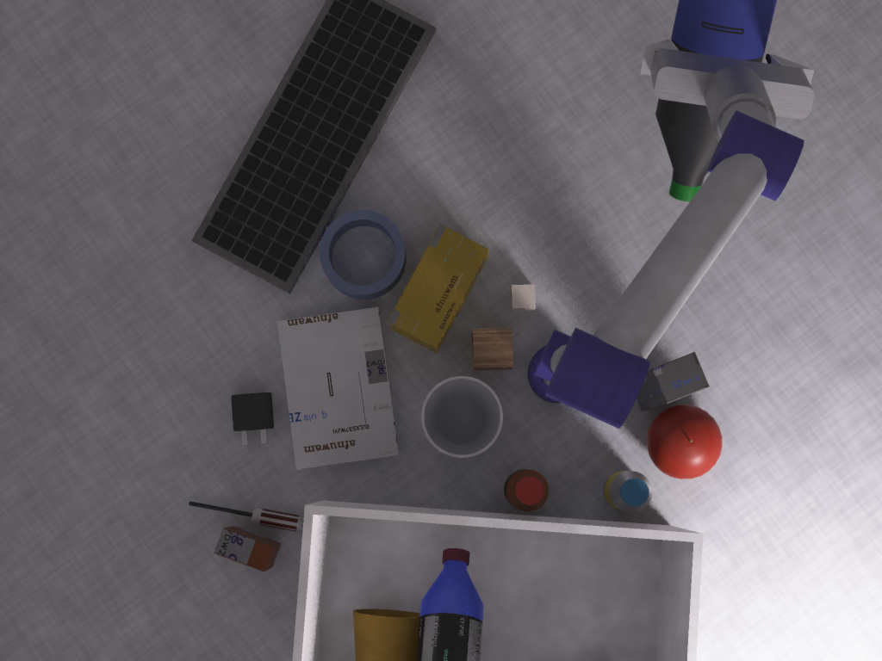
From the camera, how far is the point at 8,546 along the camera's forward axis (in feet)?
5.59

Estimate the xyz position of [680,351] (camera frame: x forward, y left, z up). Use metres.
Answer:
(1.722, -0.277, -0.024)

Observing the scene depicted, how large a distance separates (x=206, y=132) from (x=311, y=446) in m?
0.39

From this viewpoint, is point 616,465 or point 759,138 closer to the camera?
point 759,138

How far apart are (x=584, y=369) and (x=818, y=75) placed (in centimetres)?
88.7

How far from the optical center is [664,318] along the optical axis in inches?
41.17

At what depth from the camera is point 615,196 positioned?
1739 millimetres

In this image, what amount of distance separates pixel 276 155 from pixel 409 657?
0.59 m

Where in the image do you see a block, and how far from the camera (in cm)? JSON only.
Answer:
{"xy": [523, 297], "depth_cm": 170.2}

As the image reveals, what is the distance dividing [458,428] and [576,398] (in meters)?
0.70

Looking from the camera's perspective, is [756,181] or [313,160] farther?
[313,160]

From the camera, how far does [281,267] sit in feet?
5.63

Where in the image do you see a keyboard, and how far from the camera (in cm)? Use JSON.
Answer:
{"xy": [313, 138], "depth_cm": 173.1}

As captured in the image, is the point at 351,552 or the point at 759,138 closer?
the point at 759,138

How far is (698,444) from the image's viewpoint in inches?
64.37

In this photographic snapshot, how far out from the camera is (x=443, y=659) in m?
1.56

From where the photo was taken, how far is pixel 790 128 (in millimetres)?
1746

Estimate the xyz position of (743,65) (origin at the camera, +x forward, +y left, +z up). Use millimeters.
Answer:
(1299, -265, 232)

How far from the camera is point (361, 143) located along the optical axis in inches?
68.11
